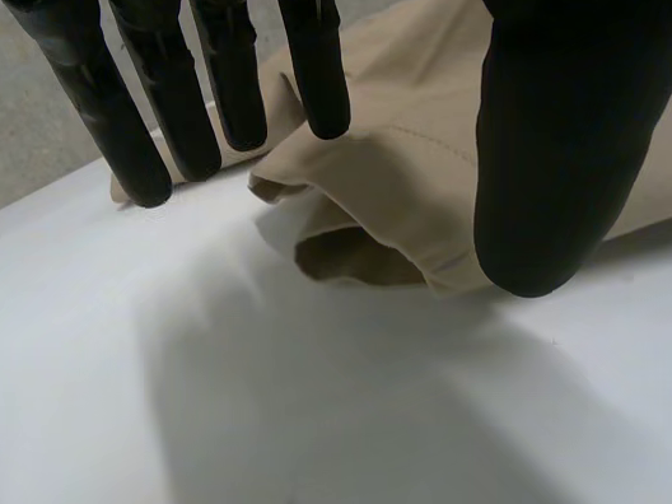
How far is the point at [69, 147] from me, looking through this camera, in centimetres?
Approx. 56.6 cm
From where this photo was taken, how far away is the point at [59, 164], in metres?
Approx. 0.568 m
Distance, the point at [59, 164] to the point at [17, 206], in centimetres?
Approx. 7.3 cm
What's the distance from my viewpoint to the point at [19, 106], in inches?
Approx. 20.9 in
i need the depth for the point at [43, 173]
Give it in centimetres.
Approx. 56.4 cm
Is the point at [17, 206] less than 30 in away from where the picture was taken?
Yes
